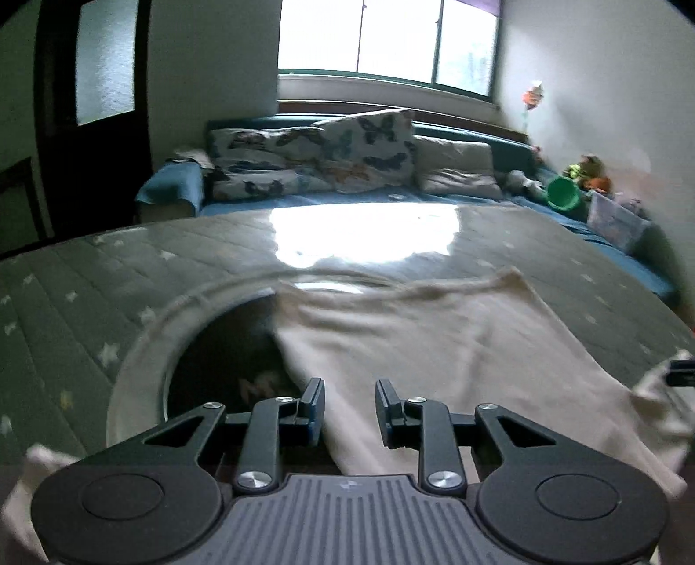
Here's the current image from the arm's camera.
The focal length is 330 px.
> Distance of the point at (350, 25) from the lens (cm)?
about 207.1 cm
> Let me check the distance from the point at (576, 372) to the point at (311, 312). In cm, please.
about 25.4 cm
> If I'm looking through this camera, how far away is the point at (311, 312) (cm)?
about 29.3 cm
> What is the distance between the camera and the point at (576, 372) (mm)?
about 238 mm
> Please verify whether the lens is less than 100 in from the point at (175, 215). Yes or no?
yes
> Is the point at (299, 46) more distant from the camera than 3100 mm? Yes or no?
no
